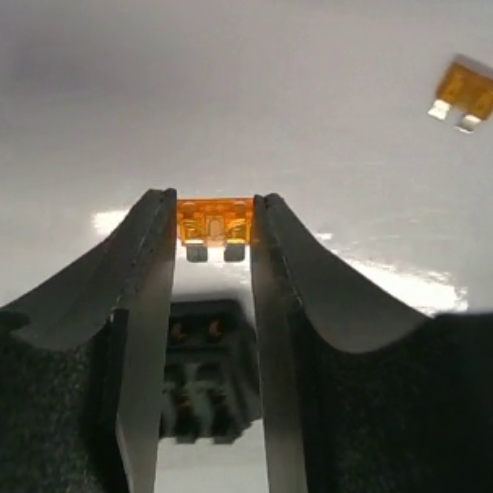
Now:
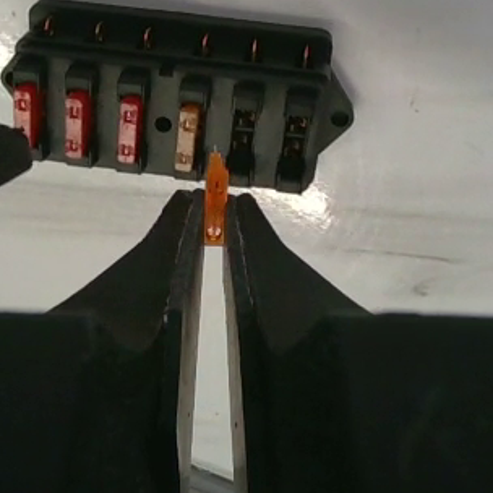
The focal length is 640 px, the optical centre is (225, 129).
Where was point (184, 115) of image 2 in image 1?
hidden
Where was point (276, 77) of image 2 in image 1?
[190, 357]
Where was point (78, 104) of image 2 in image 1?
hidden
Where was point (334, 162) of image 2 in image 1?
hidden
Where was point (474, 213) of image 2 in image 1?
hidden
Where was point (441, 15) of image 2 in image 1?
hidden
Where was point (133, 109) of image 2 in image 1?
hidden
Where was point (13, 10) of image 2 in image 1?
hidden
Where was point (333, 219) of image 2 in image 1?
hidden
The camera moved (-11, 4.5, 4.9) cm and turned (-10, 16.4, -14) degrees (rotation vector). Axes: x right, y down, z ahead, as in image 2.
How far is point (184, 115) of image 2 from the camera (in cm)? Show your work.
In image 1: hidden, so can't triangulate
Estimated depth ≈ 17.8 cm
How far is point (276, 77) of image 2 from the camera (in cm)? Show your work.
In image 1: (190, 357)
Lens distortion: small
With the camera's turn undone = (190, 357) rotated by (10, -16.4, 14) degrees = (-38, 211)
Shift in x = -38 - 276 = -314 px
Pixels from centre = -38 - 225 = -263 px
Depth = (focal length · move right - pixels from centre · move ahead) / shift = (640 · (-11) - (-263) · 4.9) / (-314) = (-7040 - (-1288.7)) / (-314) = -5751.3 / (-314) = 18.3 cm
